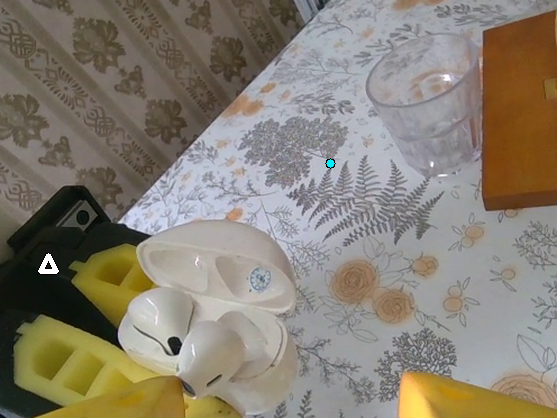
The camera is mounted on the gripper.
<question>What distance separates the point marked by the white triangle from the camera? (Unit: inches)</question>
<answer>about 5.5 inches</answer>
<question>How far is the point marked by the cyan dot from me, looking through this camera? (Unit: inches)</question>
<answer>about 17.9 inches</answer>
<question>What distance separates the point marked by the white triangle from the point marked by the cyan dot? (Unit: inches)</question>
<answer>about 13.6 inches</answer>
